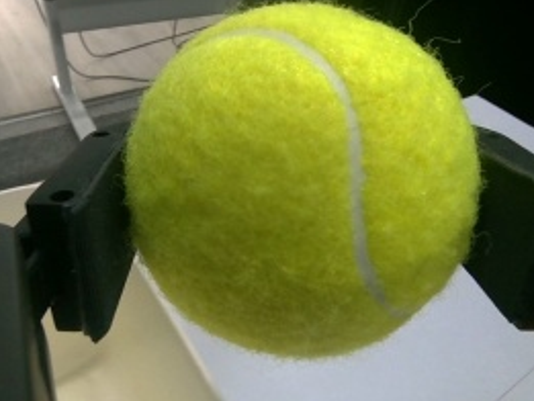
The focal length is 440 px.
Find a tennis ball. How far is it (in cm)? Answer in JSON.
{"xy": [301, 158], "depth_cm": 7.2}
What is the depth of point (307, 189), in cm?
7.3
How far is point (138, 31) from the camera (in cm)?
236.9
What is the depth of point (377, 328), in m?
0.085
